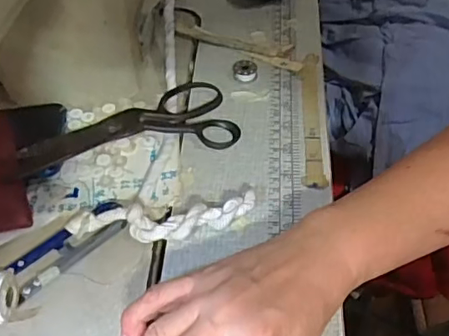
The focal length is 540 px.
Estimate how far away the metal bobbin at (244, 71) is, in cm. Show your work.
Opposite edges: (232, 69), (257, 69)
Real size ≈ 2.2 cm
Size in the image = 257 − 232 = 25 px
Distance from the camera = focal length × real size ÷ size in the image = 540 × 2.2 ÷ 25 = 47.5 cm
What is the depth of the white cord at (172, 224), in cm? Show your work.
Opposite edges: (64, 228), (254, 206)
Real size ≈ 12.5 cm
Size in the image = √((254 − 64)² + (228 − 206)²) = 191 px
Distance from the camera = focal length × real size ÷ size in the image = 540 × 12.5 ÷ 191 = 35.3 cm
